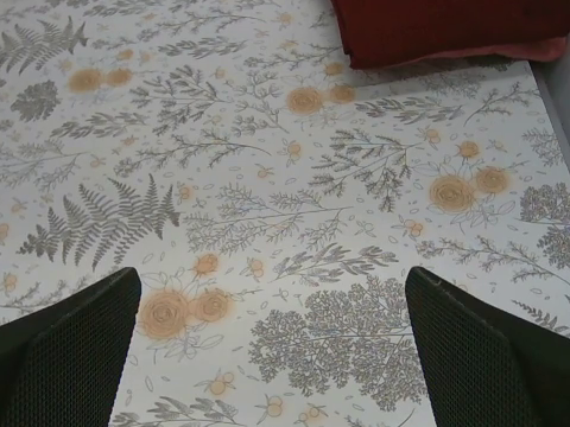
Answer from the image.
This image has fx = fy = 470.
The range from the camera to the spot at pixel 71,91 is 54 cm.
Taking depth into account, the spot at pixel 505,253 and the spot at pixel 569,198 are 9 cm apart.
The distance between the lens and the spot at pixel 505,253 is 40 cm.
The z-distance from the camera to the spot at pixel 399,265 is 40 cm.
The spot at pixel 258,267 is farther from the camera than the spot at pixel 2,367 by 33 cm.
